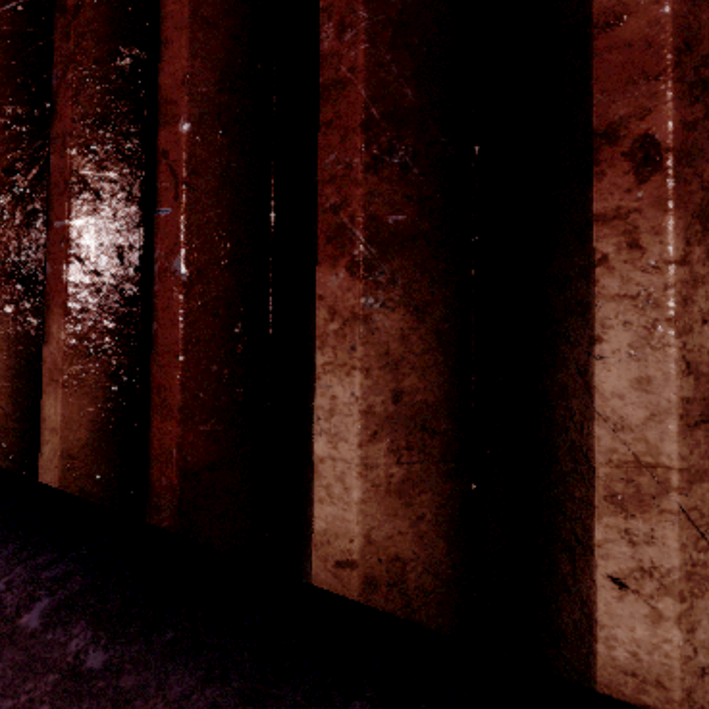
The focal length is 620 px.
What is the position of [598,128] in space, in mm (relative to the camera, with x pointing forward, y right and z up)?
(876, 348, 330)

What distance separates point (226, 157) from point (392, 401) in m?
0.70

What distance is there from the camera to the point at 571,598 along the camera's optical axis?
39.5 inches

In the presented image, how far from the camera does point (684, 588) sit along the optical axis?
2.90 ft

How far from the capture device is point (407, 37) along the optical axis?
109 centimetres

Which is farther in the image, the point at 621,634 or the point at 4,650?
the point at 621,634

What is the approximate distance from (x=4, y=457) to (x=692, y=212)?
206 centimetres

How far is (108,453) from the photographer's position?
68.5 inches

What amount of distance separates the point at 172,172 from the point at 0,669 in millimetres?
1027

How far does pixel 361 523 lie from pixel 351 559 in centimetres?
7

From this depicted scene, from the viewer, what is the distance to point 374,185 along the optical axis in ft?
3.64

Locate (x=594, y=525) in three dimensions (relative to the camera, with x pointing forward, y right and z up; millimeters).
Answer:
(937, 333, -231)

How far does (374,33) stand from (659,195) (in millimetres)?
583

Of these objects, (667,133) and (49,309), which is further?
(49,309)

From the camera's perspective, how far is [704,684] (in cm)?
90

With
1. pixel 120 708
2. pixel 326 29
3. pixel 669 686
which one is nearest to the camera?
pixel 120 708

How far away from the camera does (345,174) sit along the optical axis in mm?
1122

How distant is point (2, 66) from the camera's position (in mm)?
1887

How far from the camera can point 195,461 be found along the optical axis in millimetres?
1444

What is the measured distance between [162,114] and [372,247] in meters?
0.69

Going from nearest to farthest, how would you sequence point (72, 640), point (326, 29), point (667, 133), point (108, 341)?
point (72, 640) < point (667, 133) < point (326, 29) < point (108, 341)

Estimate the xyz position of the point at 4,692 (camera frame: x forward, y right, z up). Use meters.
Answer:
(0.72, -0.39, -0.37)

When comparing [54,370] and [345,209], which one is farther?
[54,370]
